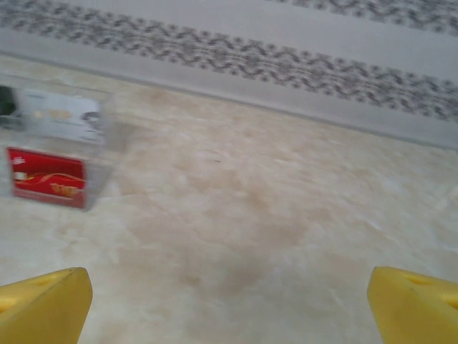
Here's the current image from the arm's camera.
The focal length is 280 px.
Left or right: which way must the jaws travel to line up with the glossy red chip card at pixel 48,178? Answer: Left
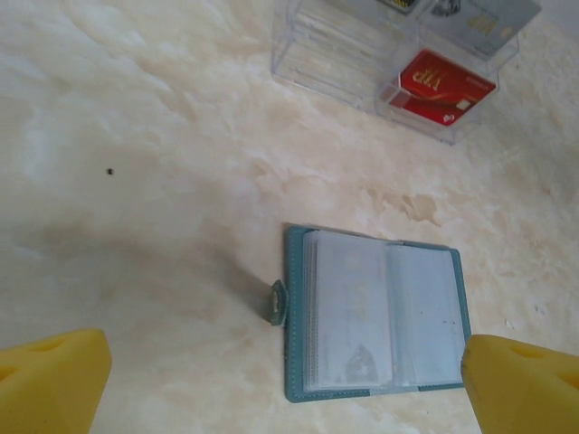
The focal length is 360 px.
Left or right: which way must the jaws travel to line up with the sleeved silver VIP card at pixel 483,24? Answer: Right
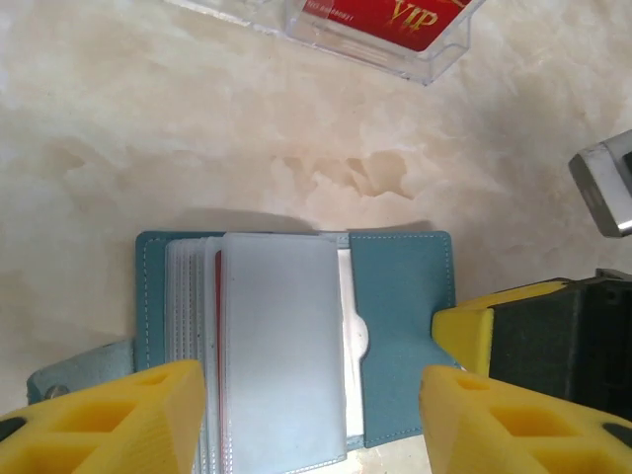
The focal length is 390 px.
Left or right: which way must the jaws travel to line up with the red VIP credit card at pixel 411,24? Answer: Right
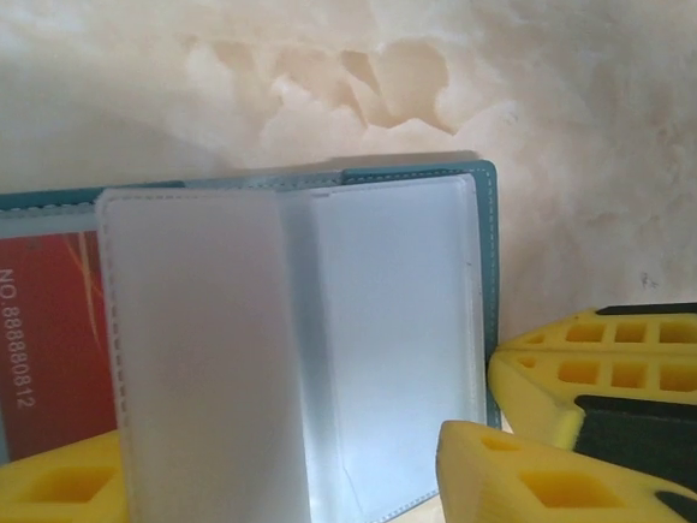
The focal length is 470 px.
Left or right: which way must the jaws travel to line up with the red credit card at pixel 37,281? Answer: Left
